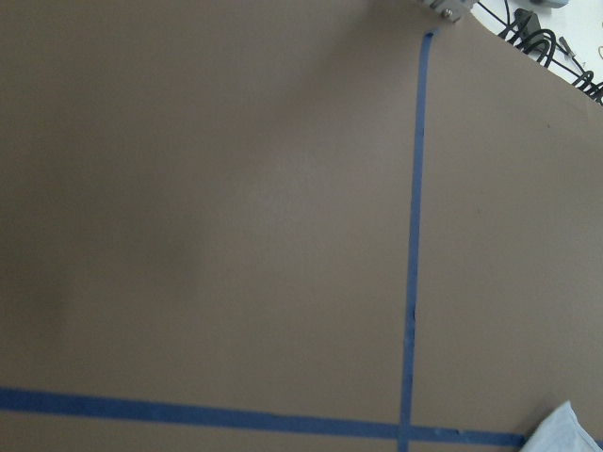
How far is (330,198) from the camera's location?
0.307 m

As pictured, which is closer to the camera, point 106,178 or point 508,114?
point 106,178

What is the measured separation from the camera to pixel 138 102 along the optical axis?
0.839 feet

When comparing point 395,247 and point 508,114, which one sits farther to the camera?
point 508,114

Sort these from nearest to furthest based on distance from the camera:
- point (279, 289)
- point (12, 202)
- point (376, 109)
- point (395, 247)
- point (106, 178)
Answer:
point (12, 202) < point (106, 178) < point (279, 289) < point (395, 247) < point (376, 109)

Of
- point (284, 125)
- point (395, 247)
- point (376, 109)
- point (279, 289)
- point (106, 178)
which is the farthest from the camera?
point (376, 109)

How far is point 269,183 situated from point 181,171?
0.057 metres

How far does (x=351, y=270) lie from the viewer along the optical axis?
301 mm

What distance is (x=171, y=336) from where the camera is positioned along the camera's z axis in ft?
0.766

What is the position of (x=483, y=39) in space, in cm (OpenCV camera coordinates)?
(18.6, -19.4, 44.7)

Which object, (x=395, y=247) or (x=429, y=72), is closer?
(x=395, y=247)

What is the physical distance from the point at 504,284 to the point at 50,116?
357 millimetres

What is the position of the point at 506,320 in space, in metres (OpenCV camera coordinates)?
(0.172, 0.078, 0.368)

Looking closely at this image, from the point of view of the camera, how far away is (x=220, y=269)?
0.255 metres

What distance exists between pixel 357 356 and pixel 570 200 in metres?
0.321

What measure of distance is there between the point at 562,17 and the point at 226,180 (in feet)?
2.660

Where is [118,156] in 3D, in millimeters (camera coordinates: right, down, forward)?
(-102, -40, 242)

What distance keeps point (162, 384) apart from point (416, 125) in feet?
0.903

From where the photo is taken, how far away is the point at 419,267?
33.3 cm

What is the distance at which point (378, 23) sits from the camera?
0.373m

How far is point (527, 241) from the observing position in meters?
0.407

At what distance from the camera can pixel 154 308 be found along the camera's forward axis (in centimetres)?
23.3

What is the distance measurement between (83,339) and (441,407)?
0.241 m
